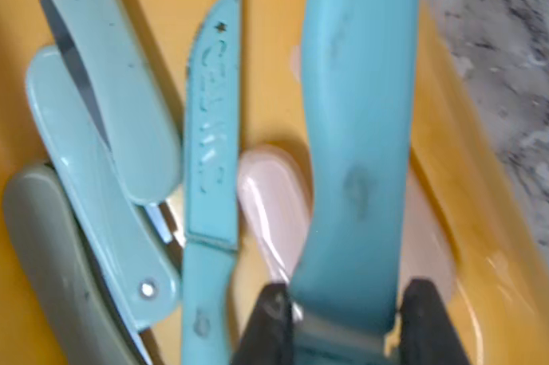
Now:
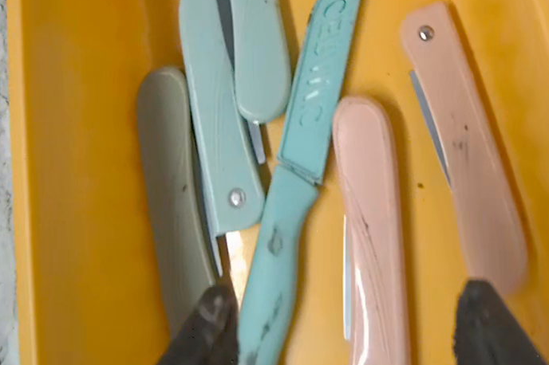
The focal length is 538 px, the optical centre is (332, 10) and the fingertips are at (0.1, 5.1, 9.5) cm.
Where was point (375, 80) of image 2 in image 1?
[275, 122]
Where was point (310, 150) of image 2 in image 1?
[218, 216]
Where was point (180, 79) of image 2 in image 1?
[49, 177]
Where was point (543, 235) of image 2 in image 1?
[462, 236]
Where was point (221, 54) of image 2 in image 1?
[92, 137]
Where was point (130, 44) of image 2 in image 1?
out of view
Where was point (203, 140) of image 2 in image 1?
[95, 238]
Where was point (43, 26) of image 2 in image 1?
out of view
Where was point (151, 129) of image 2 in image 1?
[29, 242]
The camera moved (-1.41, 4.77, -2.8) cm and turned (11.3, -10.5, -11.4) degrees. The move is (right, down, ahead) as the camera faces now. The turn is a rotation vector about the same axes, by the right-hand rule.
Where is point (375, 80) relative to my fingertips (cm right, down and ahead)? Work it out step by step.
Same point in image 1: (275, 122)
Lens distortion: small
With the camera's turn undone = (275, 122) rotated by (-11.3, 10.5, 11.4) degrees = (340, 233)
Disparity in y = 233 − 80 = 153 px
Pixels from centre = 233 − 10 = 223 px
Depth = (focal length × move down − pixels from centre × move ahead) ÷ disparity = (538 × 4.77 − 223 × (-2.8)) ÷ 153 = (2566.26 − (-624.4)) ÷ 153 = 3190.66 ÷ 153 = 20.9 cm
Right of the camera ≈ 1.7 cm
Down from the camera ≈ 2.5 cm
Offset = (right, down, depth) − fingertips = (1.7, 2.5, 20.9) − (0.1, 5.1, 9.5) = (1.6, -2.6, 11.4) cm
Is that point where the fingertips would close? no
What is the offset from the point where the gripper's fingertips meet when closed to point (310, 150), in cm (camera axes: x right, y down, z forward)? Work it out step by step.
Same point in image 1: (218, 216)
Lens distortion: small
With the camera's turn undone = (218, 216) rotated by (-11.3, 10.5, 11.4) degrees = (260, 321)
Disparity in y = 321 − 150 = 171 px
Pixels from centre = 321 − 10 = 311 px
Depth = (focal length × move down − pixels from centre × move ahead) ÷ disparity = (538 × 4.77 − 311 × (-2.8)) ÷ 171 = (2566.26 − (-870.8)) ÷ 171 = 3437.06 ÷ 171 = 20.1 cm
Right of the camera ≈ -0.8 cm
Down from the camera ≈ 4.9 cm
Offset = (right, down, depth) − fingertips = (-0.8, 4.9, 20.1) − (0.1, 5.1, 9.5) = (-0.9, -0.2, 10.6) cm
Is that point where the fingertips would close? no
